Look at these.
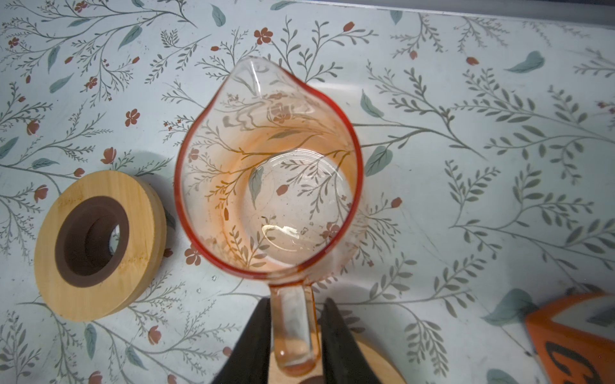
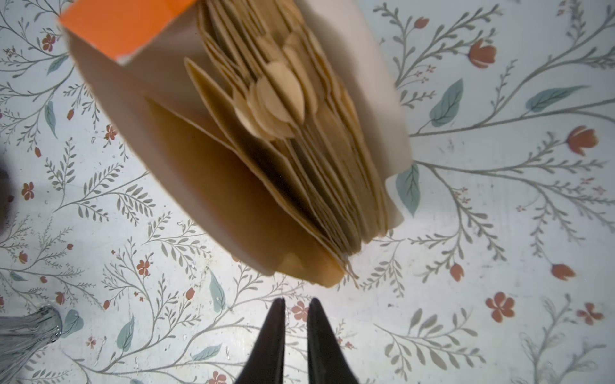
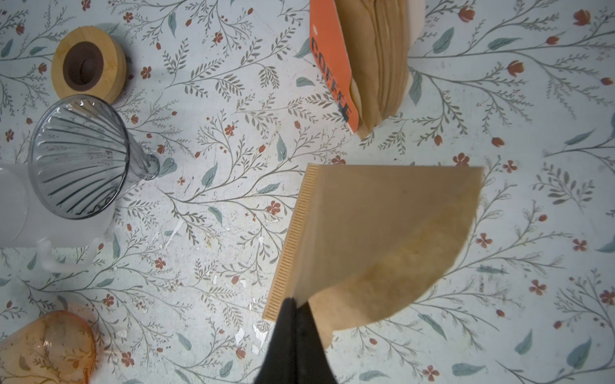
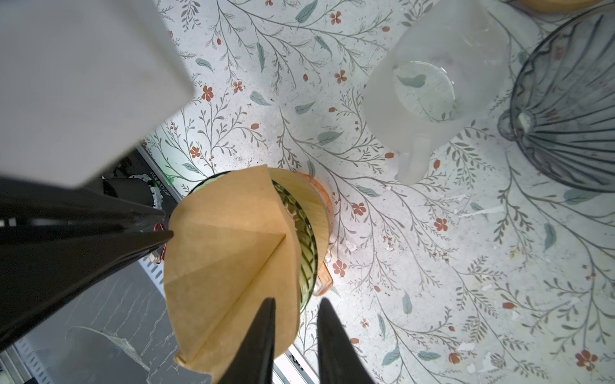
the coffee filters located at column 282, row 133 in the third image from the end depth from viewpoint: 62 mm
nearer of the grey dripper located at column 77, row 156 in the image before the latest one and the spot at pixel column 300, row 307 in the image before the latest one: the spot at pixel column 300, row 307 in the image before the latest one
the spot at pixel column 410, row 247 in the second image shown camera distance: 145 mm
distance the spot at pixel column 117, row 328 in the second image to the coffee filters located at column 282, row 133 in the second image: 240 mm
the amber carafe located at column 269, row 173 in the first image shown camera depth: 175 mm
